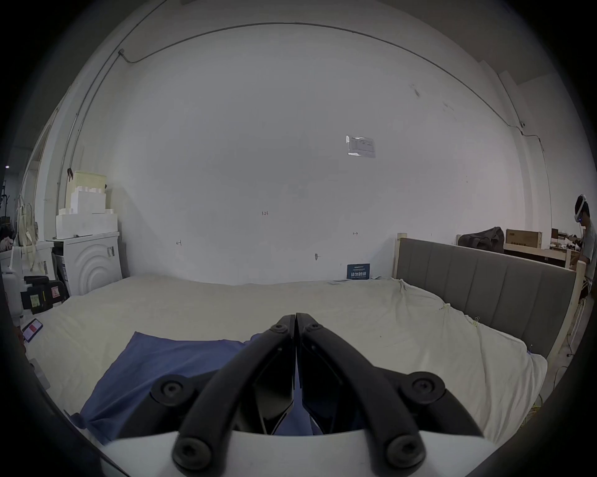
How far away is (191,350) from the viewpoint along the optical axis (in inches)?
16.05

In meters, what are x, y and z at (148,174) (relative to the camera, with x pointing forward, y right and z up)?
(1.011, -1.195, 0.518)

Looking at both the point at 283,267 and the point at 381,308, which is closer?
the point at 381,308

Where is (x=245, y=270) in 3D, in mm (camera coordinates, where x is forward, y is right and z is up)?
(1134, -356, -209)

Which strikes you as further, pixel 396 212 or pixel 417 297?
pixel 396 212

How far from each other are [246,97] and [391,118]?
3.819 ft

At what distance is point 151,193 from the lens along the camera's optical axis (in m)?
1.031

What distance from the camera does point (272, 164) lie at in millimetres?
1090

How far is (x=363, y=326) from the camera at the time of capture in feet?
1.938

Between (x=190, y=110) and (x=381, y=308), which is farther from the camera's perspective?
(x=190, y=110)

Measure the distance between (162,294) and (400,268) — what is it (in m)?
1.497

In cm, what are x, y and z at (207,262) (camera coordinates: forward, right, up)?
(111.1, -62.7, -16.5)

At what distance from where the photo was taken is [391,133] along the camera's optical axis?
1.125 meters

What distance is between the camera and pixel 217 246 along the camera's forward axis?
1.108 meters

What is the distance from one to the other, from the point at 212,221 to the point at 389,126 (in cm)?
152.9

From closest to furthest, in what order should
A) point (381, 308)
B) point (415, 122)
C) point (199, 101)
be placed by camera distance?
point (381, 308) < point (199, 101) < point (415, 122)

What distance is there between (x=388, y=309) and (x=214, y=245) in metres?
1.092

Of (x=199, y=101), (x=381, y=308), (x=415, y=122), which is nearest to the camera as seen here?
(x=381, y=308)

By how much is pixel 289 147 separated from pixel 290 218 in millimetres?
483

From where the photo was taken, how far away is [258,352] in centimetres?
6.5

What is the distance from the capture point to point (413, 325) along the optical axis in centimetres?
53.8

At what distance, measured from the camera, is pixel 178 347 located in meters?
0.406

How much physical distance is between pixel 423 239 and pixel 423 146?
32.20 inches
